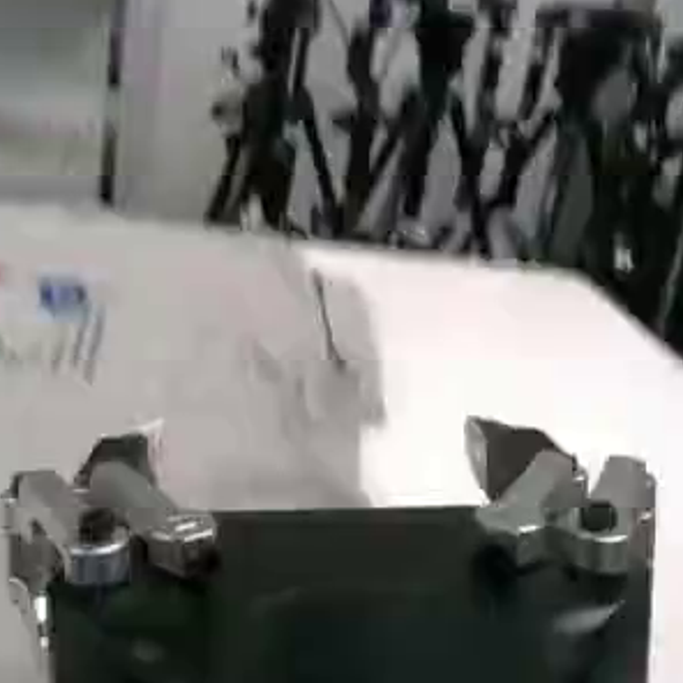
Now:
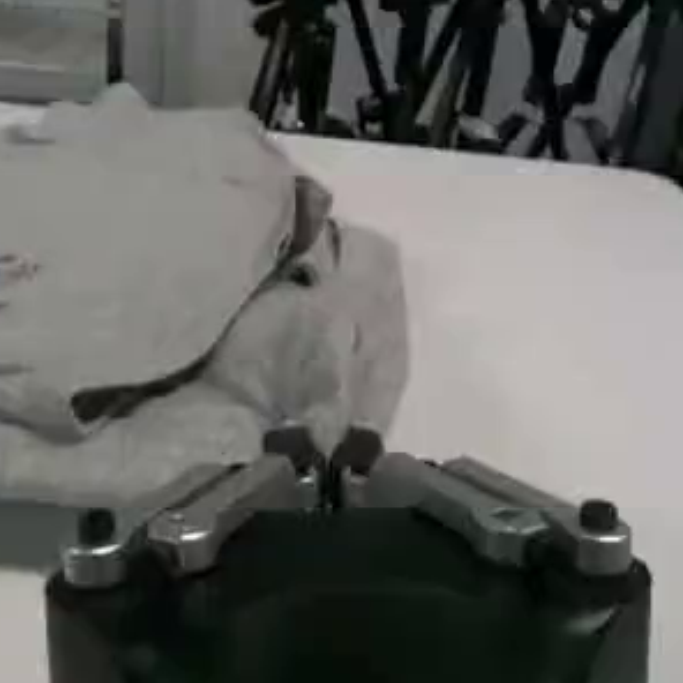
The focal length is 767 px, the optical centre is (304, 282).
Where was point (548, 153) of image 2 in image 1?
[475, 250]
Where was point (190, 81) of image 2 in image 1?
[150, 185]
